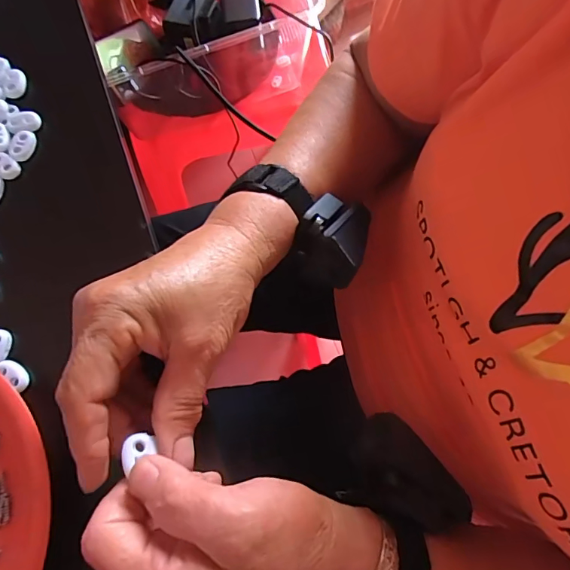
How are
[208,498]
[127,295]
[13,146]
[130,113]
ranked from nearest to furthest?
1. [208,498]
2. [127,295]
3. [13,146]
4. [130,113]

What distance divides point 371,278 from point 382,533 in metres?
0.16

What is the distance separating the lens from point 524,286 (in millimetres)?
189

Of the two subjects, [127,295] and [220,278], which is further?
[220,278]

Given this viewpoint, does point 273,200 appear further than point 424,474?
Yes

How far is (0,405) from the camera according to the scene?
24.5 centimetres

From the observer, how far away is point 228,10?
0.62m

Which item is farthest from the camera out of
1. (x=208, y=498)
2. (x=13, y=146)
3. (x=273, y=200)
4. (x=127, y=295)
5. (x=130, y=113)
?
(x=130, y=113)

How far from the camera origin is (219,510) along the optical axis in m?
0.17

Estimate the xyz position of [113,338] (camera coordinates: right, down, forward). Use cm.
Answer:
(-7.4, 2.3, 19.2)

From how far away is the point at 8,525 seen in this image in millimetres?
240

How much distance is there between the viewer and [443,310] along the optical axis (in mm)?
234

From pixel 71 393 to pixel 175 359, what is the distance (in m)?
0.04

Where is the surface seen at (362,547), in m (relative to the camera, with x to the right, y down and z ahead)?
(0.036, 0.121, 0.207)

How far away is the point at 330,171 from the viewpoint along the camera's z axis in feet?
0.96

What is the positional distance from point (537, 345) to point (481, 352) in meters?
0.03

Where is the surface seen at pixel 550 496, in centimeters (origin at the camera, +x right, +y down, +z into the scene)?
(11.2, 9.0, 19.2)

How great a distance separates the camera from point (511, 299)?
194 millimetres

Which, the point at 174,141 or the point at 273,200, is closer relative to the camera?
the point at 273,200

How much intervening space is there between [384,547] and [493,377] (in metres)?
0.09

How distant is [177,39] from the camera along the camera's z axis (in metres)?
0.59

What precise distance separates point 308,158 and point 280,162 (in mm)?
18

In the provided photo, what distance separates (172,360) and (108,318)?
3.5cm
